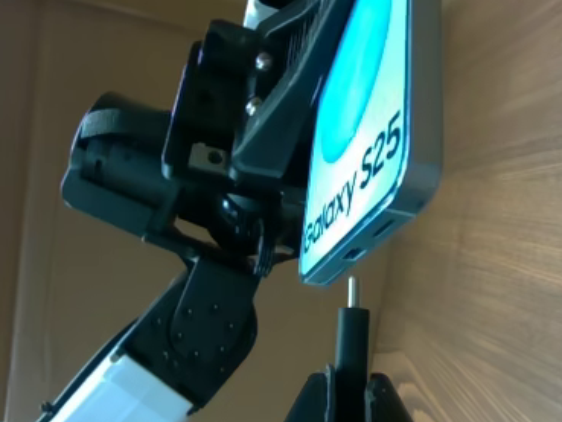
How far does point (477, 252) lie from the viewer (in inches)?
21.83

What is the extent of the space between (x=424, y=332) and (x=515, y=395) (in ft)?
0.746

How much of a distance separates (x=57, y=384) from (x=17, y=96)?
479 millimetres

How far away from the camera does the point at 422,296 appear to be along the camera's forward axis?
0.692m

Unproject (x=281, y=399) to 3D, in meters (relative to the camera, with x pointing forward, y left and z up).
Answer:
(0.872, -0.003, -0.332)

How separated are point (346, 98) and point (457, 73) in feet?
2.059

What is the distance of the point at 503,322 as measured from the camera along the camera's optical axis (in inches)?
18.88

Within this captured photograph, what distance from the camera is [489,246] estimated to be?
52.9 cm

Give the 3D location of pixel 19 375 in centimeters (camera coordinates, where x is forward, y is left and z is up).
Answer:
(88.6, 43.1, -27.5)

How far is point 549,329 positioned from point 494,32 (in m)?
0.378

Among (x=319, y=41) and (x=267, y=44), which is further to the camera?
(x=267, y=44)

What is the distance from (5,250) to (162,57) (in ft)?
1.331

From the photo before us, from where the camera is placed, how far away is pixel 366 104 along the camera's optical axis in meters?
0.109

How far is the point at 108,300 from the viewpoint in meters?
0.875

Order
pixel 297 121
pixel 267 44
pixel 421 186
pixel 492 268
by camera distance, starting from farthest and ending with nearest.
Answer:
1. pixel 492 268
2. pixel 267 44
3. pixel 297 121
4. pixel 421 186

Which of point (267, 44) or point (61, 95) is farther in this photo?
point (61, 95)

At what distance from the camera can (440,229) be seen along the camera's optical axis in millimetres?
666

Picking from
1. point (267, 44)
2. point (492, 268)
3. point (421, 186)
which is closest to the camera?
point (421, 186)

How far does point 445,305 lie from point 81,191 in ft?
1.576

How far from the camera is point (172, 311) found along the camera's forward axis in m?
0.278

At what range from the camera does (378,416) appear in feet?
0.234

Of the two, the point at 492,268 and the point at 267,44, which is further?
the point at 492,268

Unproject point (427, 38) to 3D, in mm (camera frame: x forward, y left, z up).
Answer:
(91, -28, 33)
